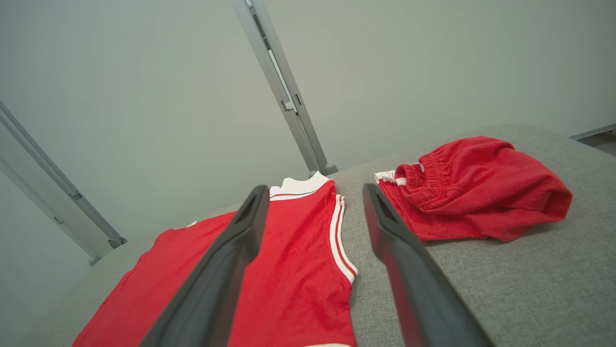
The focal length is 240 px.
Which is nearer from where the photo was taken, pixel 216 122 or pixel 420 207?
pixel 420 207

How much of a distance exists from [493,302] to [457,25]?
24.32 inches

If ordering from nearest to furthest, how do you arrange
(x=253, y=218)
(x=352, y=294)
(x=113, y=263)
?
(x=253, y=218), (x=352, y=294), (x=113, y=263)

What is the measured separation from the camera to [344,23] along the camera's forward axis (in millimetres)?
577

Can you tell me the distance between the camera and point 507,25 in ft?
1.749

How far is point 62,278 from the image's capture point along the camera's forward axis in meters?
0.731

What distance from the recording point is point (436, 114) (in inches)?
26.01

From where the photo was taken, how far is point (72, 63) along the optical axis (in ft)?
2.004

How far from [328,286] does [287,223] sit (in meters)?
0.134

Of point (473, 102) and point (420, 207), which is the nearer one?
point (420, 207)

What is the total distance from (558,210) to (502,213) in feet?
0.140

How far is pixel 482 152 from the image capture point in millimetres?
285

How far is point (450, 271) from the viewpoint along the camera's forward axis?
215 mm

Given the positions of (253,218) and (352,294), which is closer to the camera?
(253,218)

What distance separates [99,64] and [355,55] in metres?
0.682

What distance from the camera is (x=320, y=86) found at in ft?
2.141

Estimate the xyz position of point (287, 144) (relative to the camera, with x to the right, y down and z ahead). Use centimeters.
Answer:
(-6.2, -8.3, 73.2)

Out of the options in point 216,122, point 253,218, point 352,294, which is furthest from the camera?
point 216,122

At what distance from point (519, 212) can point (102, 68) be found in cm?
91.0

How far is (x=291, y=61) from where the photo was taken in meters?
0.625

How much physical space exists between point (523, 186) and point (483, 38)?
1.735ft

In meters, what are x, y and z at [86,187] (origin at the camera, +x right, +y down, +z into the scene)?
(-0.775, 0.055, 0.812)

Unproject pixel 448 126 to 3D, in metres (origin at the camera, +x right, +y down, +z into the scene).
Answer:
(0.402, -0.128, 0.673)
